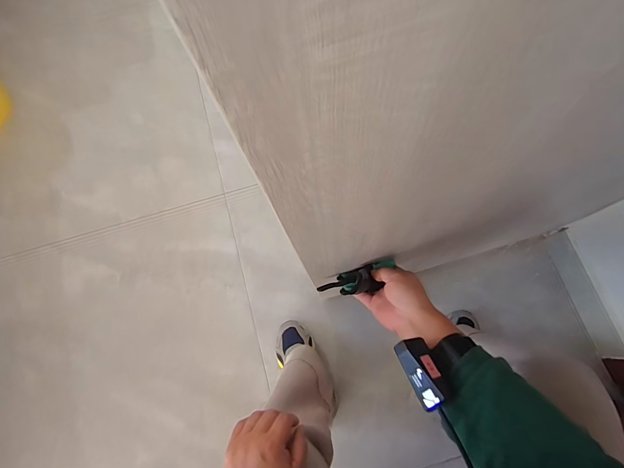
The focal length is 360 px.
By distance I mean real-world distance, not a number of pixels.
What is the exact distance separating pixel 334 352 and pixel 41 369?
0.709m

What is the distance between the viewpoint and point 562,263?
2.849ft

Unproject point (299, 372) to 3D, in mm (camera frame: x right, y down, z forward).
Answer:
(-22, 243, 635)

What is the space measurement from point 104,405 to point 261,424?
62.9cm

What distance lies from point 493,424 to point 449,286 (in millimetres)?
566

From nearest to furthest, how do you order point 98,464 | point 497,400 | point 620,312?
point 497,400, point 620,312, point 98,464

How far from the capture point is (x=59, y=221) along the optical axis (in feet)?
3.351

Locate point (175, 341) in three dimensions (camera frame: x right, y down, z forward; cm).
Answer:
(-33.4, 26.4, 89.6)

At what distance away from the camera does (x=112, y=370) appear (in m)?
0.885

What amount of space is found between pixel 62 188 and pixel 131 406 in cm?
63.3

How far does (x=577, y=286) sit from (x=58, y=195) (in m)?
1.378

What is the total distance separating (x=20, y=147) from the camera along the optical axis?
1030 mm

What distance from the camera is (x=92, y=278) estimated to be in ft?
3.097

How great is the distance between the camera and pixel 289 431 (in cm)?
43.1

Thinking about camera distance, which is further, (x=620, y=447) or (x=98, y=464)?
(x=98, y=464)

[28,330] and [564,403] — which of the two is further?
[28,330]

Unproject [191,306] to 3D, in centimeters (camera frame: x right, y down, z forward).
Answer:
(-30.8, 18.5, 92.6)

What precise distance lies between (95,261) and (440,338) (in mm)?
895

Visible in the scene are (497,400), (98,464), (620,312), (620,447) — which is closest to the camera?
(497,400)

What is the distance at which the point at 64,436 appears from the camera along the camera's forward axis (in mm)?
853

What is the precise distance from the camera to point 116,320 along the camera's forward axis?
2.999 ft

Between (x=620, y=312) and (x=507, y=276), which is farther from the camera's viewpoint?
(x=507, y=276)

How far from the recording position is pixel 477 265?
0.890 metres
